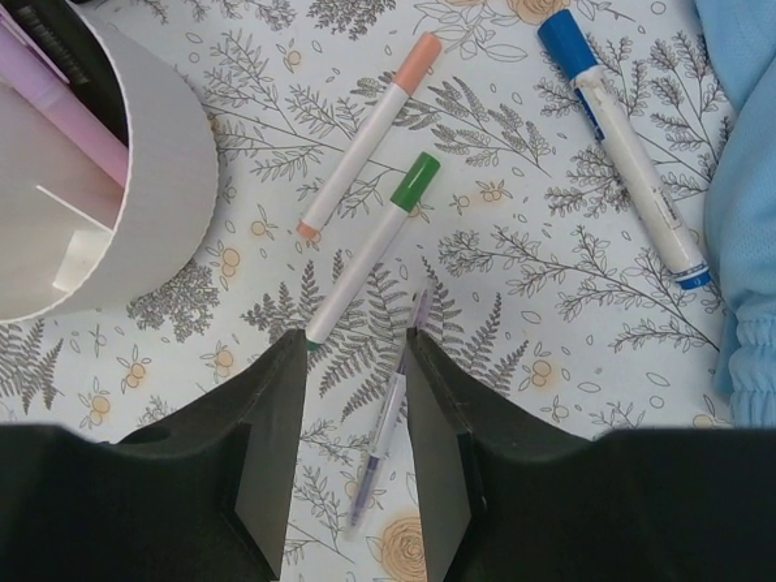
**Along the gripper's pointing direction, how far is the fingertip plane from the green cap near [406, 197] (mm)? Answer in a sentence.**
Along where the gripper points, the separation between its tips and the green cap near [406, 197] is 119 millimetres.

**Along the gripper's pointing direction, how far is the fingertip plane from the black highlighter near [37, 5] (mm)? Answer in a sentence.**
Along where the gripper points, the separation between its tips and the black highlighter near [37, 5] is 118 millimetres.

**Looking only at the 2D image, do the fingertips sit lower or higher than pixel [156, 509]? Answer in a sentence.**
The fingertips are higher in the 2D image.

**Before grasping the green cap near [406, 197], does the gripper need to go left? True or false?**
False

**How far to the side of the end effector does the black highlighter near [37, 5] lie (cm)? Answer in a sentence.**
The side offset from the fingertips to the black highlighter near [37, 5] works out to 12.0 centimetres left.

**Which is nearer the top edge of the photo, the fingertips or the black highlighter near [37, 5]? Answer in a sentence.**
The black highlighter near [37, 5] is closer to the top edge than the fingertips.

